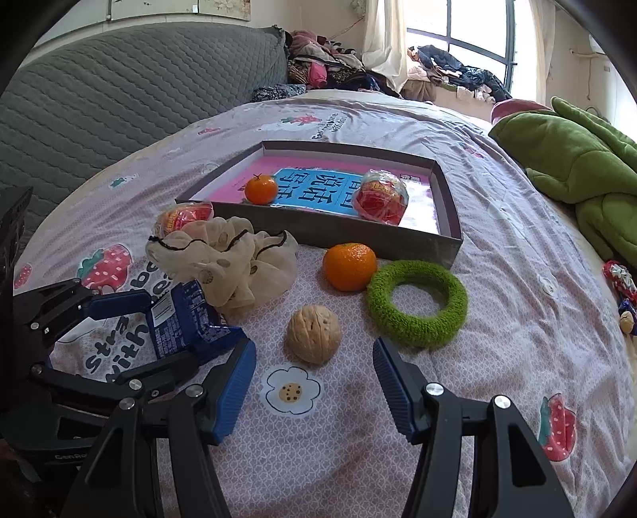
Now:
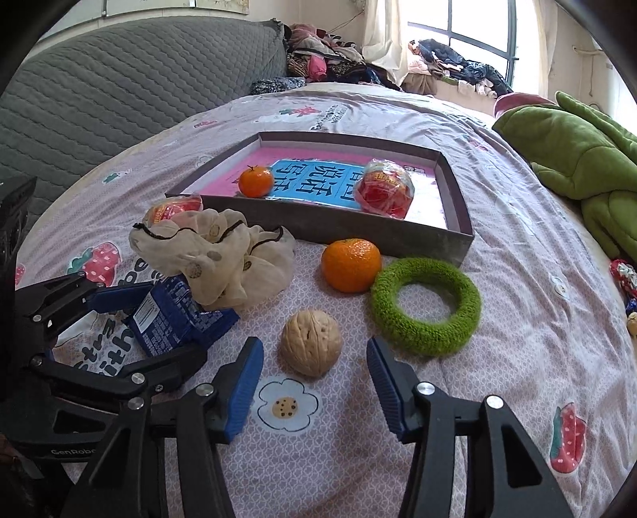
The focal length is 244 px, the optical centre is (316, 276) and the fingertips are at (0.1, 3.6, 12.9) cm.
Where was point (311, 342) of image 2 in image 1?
[314, 332]
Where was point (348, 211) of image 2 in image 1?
[347, 218]
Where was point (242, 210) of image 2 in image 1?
[248, 217]
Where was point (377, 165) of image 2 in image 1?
[374, 176]
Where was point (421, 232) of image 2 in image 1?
[414, 236]
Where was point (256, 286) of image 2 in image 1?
[263, 288]
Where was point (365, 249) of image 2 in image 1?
[362, 252]
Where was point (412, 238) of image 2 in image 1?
[406, 243]
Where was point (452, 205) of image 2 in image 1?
[444, 211]
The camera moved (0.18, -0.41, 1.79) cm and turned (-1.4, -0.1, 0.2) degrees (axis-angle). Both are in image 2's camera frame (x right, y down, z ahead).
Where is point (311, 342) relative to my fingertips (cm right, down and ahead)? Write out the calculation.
In image 1: (314, 332)
Lens distortion: small
Corrected for the turn = (314, 332) rotated by (1.4, 0.1, -0.2) degrees = (315, 326)
Parallax in y = 326 - 342 = -16 px
Pixels from centre = 326 - 276 = 50 px
Depth = (focal length * move down - pixels from centre * move ahead) / parallax = (244 * (-0.41) - 50 * 1.79) / (-16) = (-100.04 - 89.5) / (-16) = -189.54 / (-16) = 11.8 cm
Right of the camera = (x - centre x) * depth / focal length = (311 - 316) * 11.8 / 244 = -0.2 cm
Down from the camera = (y - centre y) * depth / focal length = (342 - 276) * 11.8 / 244 = 3.2 cm
Offset = (right, down, depth) - fingertips = (-0.2, 3.2, 11.8) - (0.1, 3.6, 12.9) = (-0.3, -0.4, -1.1) cm
Between the fingers? yes
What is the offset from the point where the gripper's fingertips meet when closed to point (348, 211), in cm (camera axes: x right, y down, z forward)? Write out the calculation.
In image 1: (347, 218)
Lens distortion: small
Corrected for the turn = (347, 218) rotated by (1.4, 0.1, -0.2) degrees = (347, 212)
Parallax in x = 347 - 348 = -1 px, too small to triangulate
Depth by eye: about 17.2 cm
Right of the camera = (x - centre x) * depth / focal length = (348 - 316) * 17.2 / 244 = 2.3 cm
Down from the camera = (y - centre y) * depth / focal length = (211 - 276) * 17.2 / 244 = -4.6 cm
Offset = (right, down, depth) - fingertips = (2.3, -4.6, 17.2) - (0.1, 3.6, 12.9) = (2.2, -8.2, 4.3) cm
Between the fingers? no
